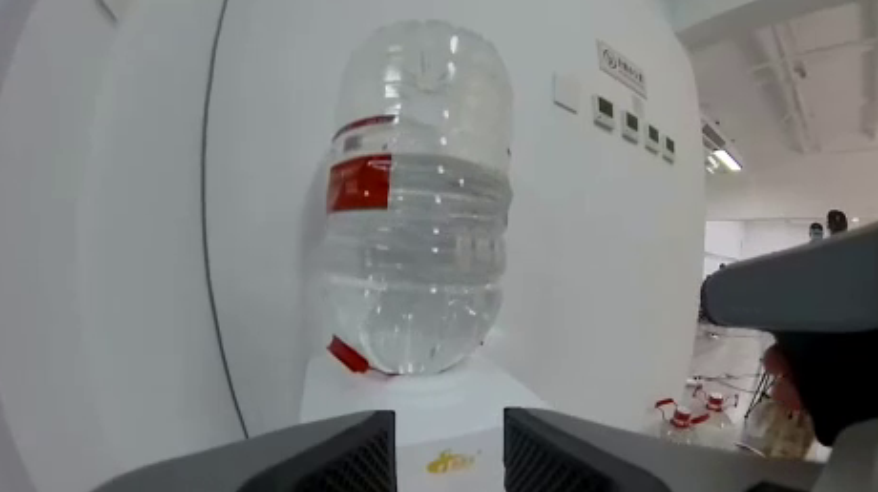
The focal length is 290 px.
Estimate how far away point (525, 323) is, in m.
0.68
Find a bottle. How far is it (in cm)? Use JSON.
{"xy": [417, 193], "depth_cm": 29.2}
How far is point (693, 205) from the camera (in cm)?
104.2
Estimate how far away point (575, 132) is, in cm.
70.6
